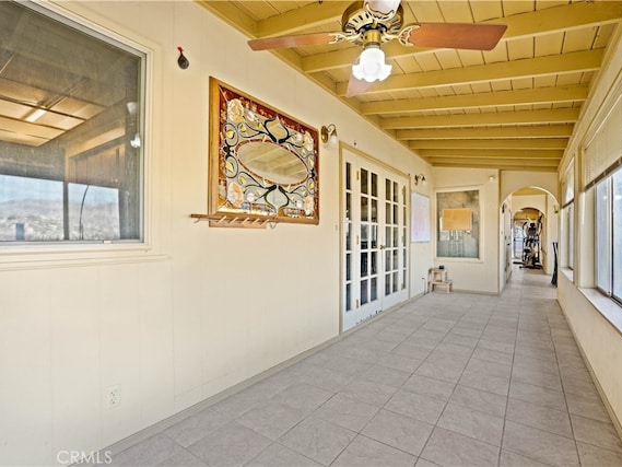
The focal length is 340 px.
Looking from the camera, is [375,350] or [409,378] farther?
[375,350]

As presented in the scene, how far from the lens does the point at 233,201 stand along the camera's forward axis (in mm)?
2497

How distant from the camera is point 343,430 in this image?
2092 millimetres

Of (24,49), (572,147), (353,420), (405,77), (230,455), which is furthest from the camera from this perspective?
(572,147)

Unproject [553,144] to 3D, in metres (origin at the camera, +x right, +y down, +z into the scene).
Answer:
(3.63, -1.33, 5.21)

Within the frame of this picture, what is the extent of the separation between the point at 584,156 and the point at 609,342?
244 cm

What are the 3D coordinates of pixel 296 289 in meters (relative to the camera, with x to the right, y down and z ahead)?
(-0.14, 0.54, 3.23)

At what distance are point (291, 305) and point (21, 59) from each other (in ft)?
8.23

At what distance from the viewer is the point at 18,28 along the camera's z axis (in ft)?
4.95

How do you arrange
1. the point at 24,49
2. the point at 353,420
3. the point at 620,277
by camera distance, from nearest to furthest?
the point at 24,49, the point at 353,420, the point at 620,277

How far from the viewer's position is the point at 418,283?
6562mm

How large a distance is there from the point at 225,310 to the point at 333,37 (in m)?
1.92

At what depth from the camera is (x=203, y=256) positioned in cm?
231

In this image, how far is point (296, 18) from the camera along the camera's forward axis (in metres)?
2.49

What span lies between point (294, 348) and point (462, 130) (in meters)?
3.97

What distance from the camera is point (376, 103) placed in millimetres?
4331

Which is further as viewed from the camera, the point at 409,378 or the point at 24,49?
the point at 409,378

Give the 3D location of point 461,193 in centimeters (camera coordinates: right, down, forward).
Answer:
(318, -86, 725)

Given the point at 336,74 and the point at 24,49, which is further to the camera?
the point at 336,74

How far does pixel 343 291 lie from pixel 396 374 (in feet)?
4.08

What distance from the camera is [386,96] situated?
415cm

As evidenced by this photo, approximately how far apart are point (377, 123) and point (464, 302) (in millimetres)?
3501

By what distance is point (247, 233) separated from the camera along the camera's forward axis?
2667 mm
